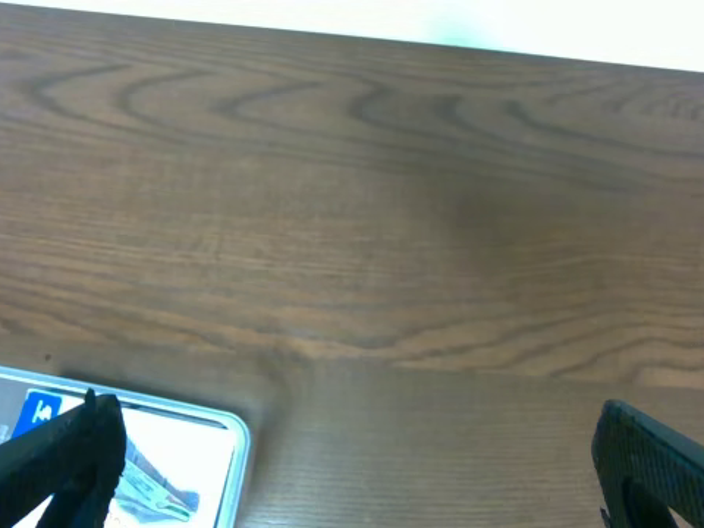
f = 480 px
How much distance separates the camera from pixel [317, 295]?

44.0 cm

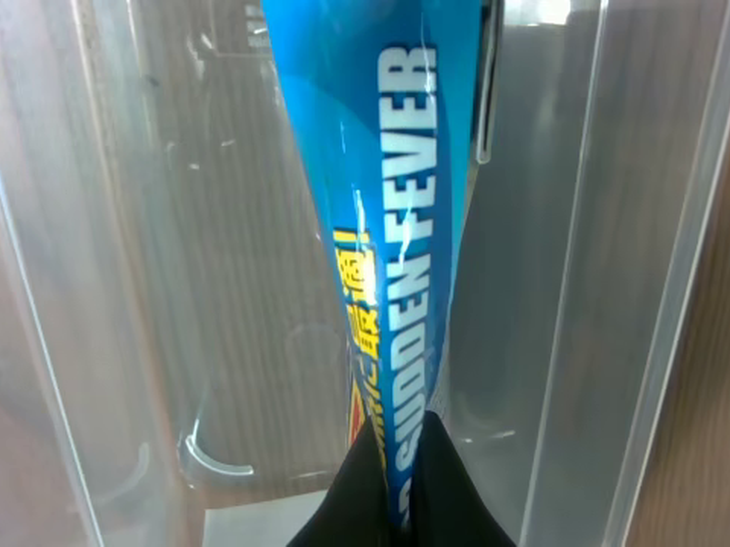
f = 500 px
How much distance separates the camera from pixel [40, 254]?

16.1 cm

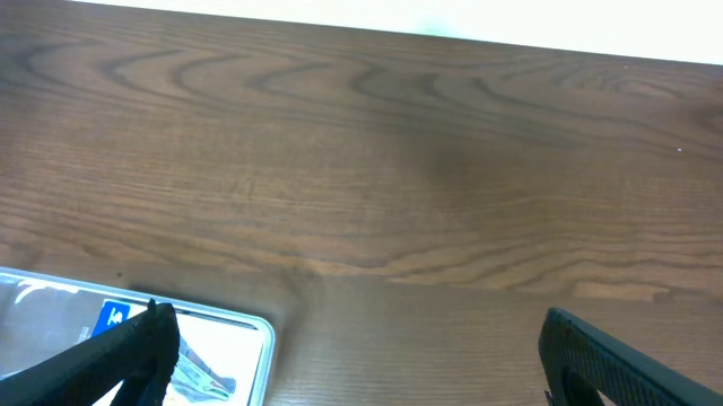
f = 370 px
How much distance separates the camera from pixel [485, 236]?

44.6 cm

